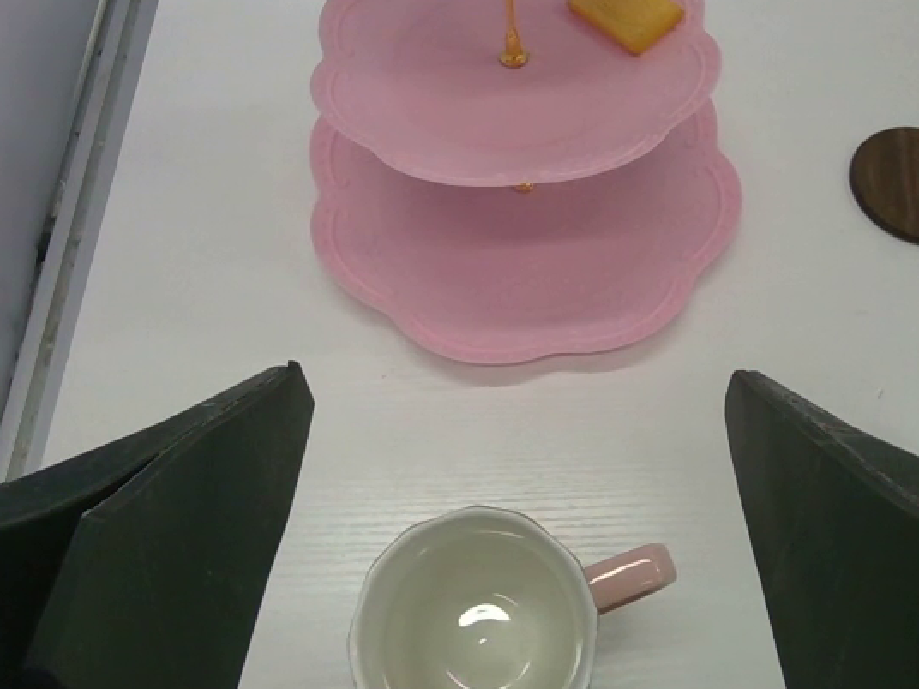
Does the pink mug lie left or right of the jaws?
Left, no doubt.
how far ahead along the gripper direction is the pink mug
Report lengths in inches.
0.8 inches along the approach axis.
